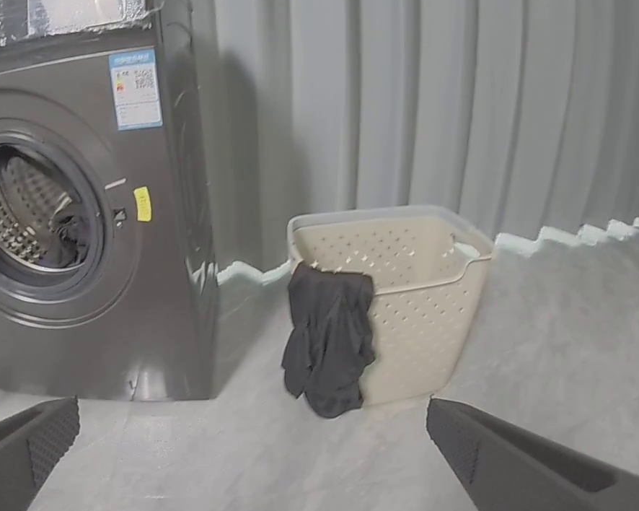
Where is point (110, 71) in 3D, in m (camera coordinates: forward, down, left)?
(0.434, -0.261, 0.289)

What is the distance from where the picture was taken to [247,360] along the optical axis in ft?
3.043

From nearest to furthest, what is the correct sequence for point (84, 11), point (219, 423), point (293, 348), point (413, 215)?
point (84, 11) < point (293, 348) < point (219, 423) < point (413, 215)

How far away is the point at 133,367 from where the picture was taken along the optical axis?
703 millimetres

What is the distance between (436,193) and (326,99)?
0.497 m

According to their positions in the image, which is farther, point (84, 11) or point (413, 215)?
point (413, 215)

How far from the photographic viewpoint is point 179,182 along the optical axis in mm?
558

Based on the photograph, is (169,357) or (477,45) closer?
(169,357)

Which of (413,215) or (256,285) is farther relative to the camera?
(256,285)

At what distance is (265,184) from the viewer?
1104 mm

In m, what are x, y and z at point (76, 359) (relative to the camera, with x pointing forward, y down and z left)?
(0.674, 0.234, 0.499)

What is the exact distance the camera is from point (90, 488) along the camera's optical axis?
1.873ft

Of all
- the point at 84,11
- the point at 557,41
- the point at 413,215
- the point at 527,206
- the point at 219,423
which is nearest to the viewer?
the point at 84,11

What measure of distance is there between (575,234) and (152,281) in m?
1.671

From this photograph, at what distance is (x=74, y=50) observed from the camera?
1.329 ft

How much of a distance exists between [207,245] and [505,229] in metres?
1.149

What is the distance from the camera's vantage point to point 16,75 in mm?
398

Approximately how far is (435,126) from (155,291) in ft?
3.225

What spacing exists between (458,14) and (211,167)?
0.891 meters

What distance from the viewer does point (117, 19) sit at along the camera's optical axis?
39.4 cm

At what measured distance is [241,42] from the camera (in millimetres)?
916

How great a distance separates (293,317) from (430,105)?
0.842 metres

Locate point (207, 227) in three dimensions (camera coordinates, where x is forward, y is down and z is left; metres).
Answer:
(0.910, -0.068, 0.280)
